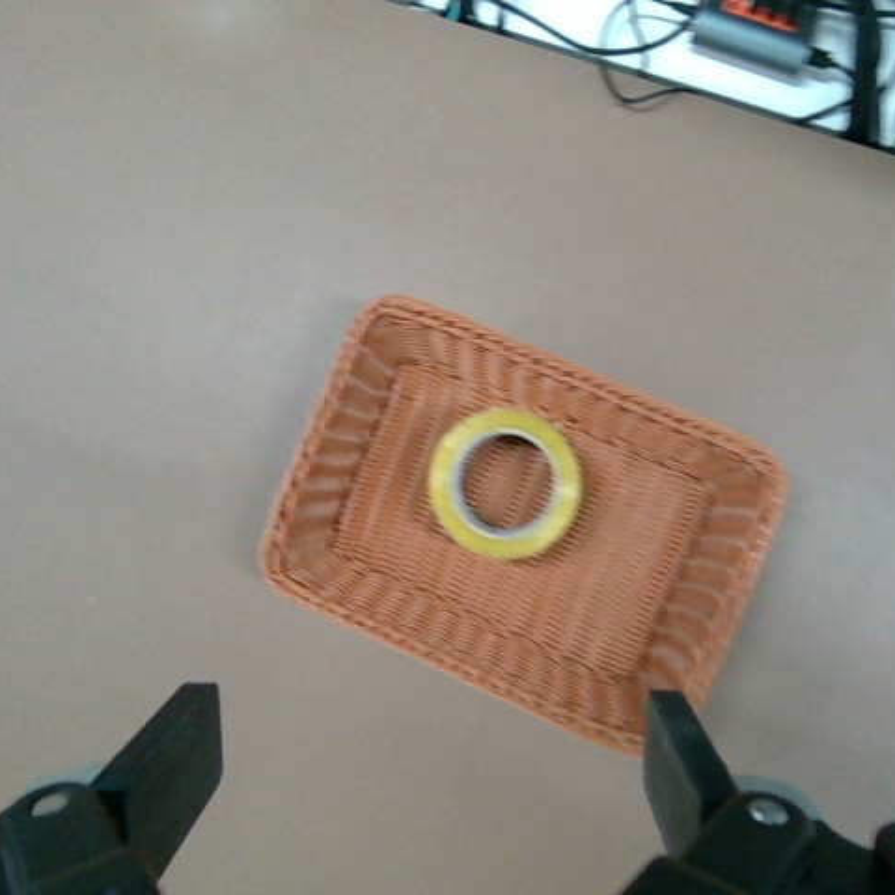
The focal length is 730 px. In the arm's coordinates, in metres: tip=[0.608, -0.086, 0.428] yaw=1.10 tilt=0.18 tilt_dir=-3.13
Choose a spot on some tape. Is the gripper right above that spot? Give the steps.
Tape: pixel (509, 545)
Spot straight below the gripper: (512, 566)
Offset right in the picture ≈ -0.001 m
Offset up in the picture ≈ 0.019 m
Picture right, in the arm's axes = (cos(yaw), sin(yaw)) = (cos(1.10), sin(1.10)) = (0.454, 0.891)
Picture up, in the arm's axes = (-sin(yaw), cos(yaw)) = (-0.891, 0.454)
Move = offset right × picture right + offset up × picture up = -0.001 × (0.454, 0.891) + 0.019 × (-0.891, 0.454) = (-0.017, 0.008) m
Goal = tip + move = (0.608, -0.086) + (-0.017, 0.008) = (0.591, -0.078) m
Distance to move = √((-0.017)² + 0.008²) = 0.019 m
Lined up (within 0.02 m)? 0.019 < 0.02, so yes
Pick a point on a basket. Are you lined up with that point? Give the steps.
Basket: pixel (383, 562)
Spot straight below the gripper: (512, 566)
Offset right in the picture ≈ -0.107 m
Offset up in the picture ≈ 0.005 m
Picture right, in the arm's axes = (cos(yaw), sin(yaw)) = (cos(1.10), sin(1.10)) = (0.454, 0.891)
Picture up, in the arm's axes = (-sin(yaw), cos(yaw)) = (-0.891, 0.454)
Move = offset right × picture right + offset up × picture up = -0.107 × (0.454, 0.891) + 0.005 × (-0.891, 0.454) = (-0.053, -0.093) m
Goal = tip + move = (0.608, -0.086) + (-0.053, -0.093) = (0.555, -0.179) m
Distance to move = √((-0.053)² + (-0.093)²) = 0.107 m
Lined up (within 0.02 m)? 0.107 ≥ 0.02, so no
